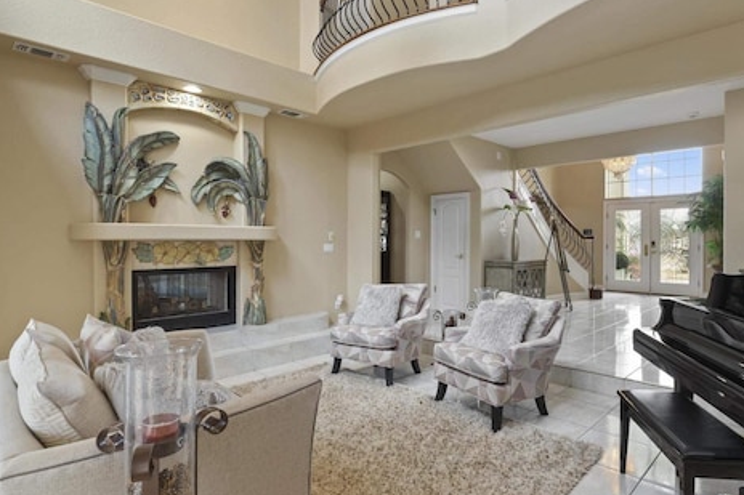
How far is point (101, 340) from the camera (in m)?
2.193
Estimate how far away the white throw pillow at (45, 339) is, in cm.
190.3
